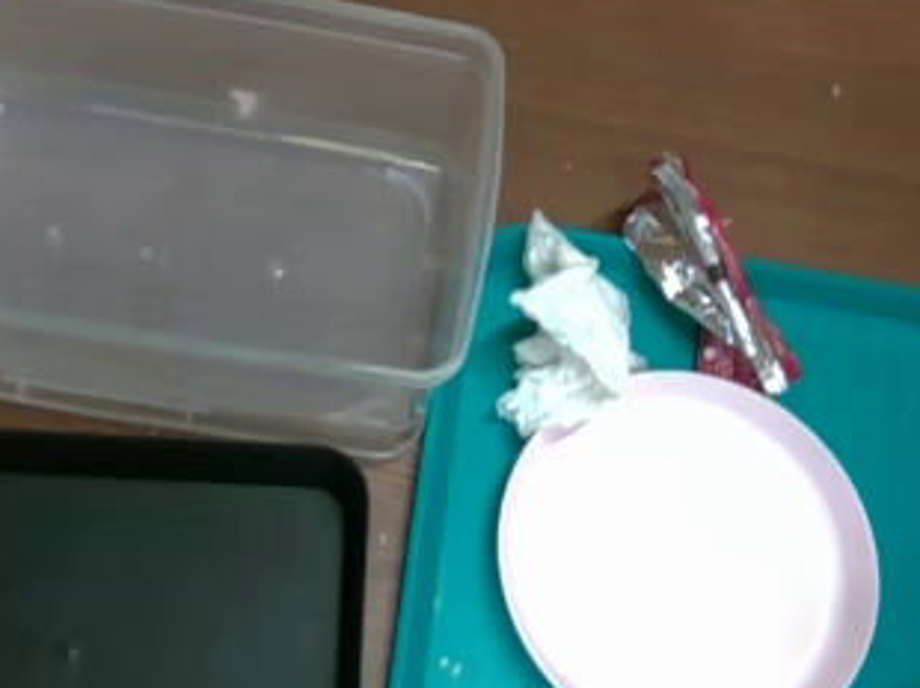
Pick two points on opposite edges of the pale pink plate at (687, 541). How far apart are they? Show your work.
Actual size ≈ 18.4 cm
Opposite edges: (535, 662), (847, 479)
Size in the image = √((847 - 535)² + (662 - 479)²) = 362 px
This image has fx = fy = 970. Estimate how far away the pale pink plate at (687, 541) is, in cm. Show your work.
Distance = focal length × actual size / size in the image = 970 × 18.4 / 362 = 49.3 cm
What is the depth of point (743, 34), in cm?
59.9
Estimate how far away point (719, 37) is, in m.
0.597
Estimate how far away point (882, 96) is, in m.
0.592
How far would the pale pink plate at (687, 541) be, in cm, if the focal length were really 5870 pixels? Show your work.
Distance = focal length × actual size / size in the image = 5870 × 18.4 / 362 = 298.4 cm
